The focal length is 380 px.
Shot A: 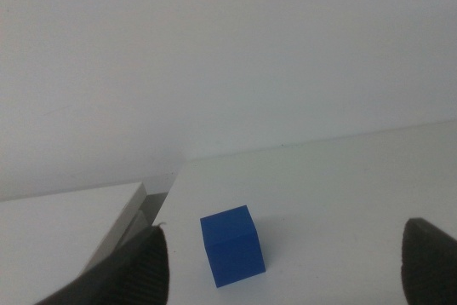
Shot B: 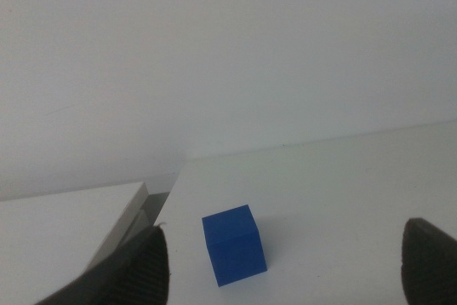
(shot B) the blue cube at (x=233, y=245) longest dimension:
6.8 cm.
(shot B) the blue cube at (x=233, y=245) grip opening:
4.8 cm.
